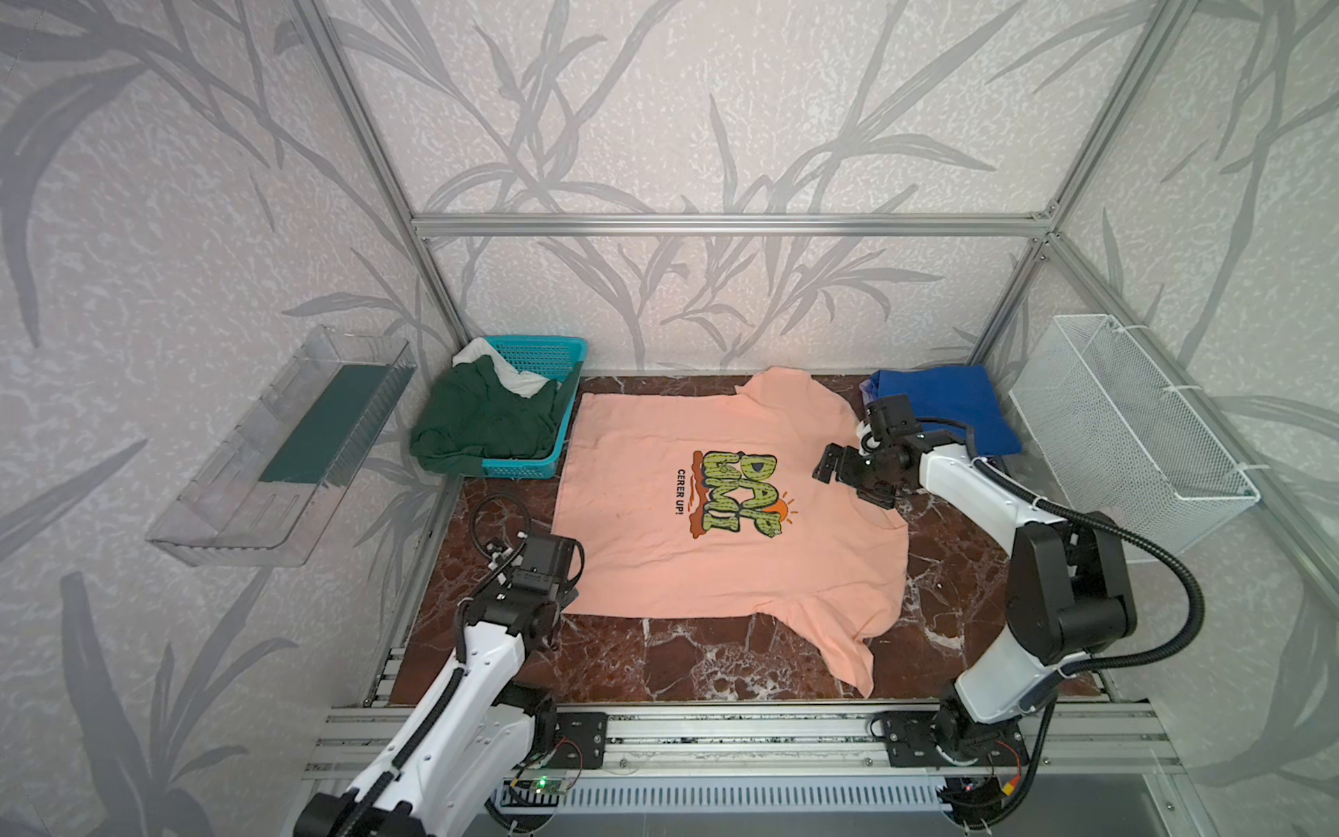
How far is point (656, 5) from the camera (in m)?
0.741
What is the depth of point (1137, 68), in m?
0.769
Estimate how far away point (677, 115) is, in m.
0.848
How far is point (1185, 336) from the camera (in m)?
0.735
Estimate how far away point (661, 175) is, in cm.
92.1
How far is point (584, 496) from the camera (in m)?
1.024
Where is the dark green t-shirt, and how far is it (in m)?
(464, 418), 1.058 m
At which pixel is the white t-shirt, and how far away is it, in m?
(526, 383), 1.210 m
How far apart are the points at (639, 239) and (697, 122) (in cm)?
24.2
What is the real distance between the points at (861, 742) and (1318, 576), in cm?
57.0
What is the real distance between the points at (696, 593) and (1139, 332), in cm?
81.6
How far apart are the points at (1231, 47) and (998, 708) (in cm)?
89.6
